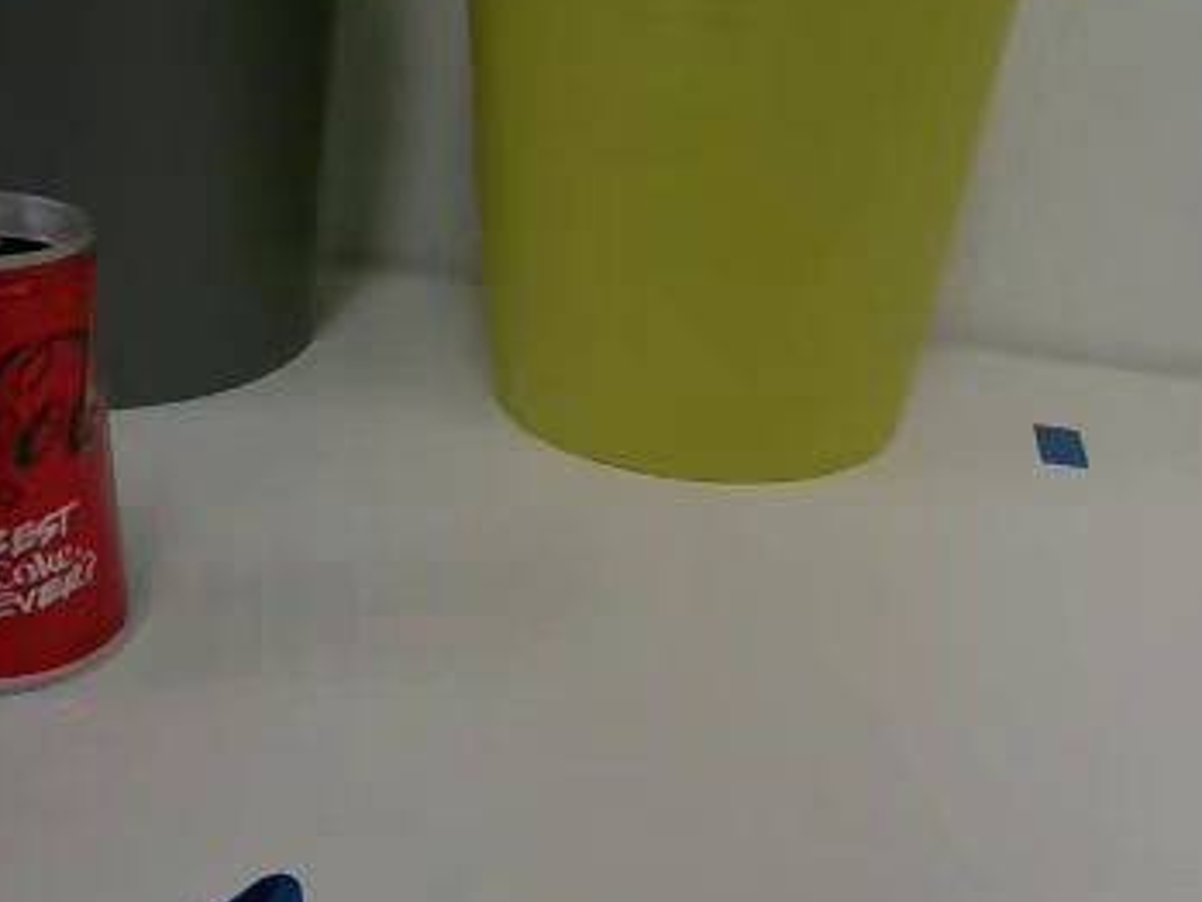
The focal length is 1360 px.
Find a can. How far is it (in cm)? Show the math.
Pixel: (46, 449)
Opposite edges: (58, 204), (58, 673)
Apparent size = 673 − 204 = 469 px
True size ≈ 10.7 cm
Distance = focal length × true size / apparent size = 1360 × 10.7 / 469 = 31.0 cm
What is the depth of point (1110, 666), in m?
0.39
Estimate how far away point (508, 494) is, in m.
0.43
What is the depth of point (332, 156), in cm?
58.7
